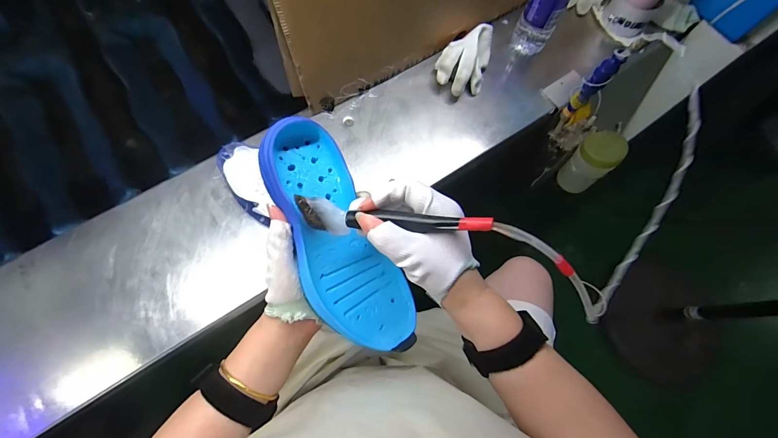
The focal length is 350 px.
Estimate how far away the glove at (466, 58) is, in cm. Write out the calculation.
Edge pixels: (479, 24), (456, 97)
True span parallel to the image plane: about 13.4 cm
Span in the image = sqrt((479 - 456)^2 + (97 - 24)^2) = 77 px
Depth = focal length * true span / span in the image = 350 * 13.4 / 77 = 60.9 cm
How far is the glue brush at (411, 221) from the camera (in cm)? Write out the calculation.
Edge pixels: (298, 208), (490, 230)
True span parallel to the image plane: about 16.1 cm
Span in the image = sqrt((490 - 298)^2 + (230 - 208)^2) = 193 px
Depth = focal length * true span / span in the image = 350 * 16.1 / 193 = 29.2 cm
